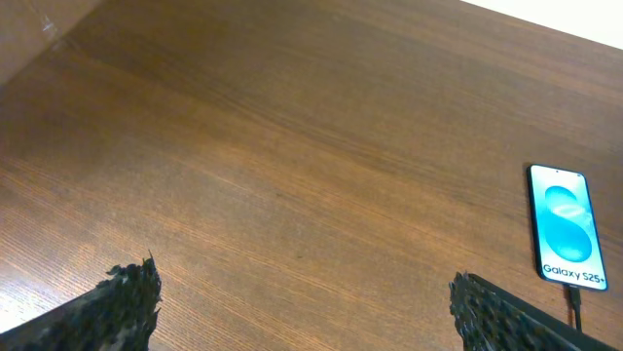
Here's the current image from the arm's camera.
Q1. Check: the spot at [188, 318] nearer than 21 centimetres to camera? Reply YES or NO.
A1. NO

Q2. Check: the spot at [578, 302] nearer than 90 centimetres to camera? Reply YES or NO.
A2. YES

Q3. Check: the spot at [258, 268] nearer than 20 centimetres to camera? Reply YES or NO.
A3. NO

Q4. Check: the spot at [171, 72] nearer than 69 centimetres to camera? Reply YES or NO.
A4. YES

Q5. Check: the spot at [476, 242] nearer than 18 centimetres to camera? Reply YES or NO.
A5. NO

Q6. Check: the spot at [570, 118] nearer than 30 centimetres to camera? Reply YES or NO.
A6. NO

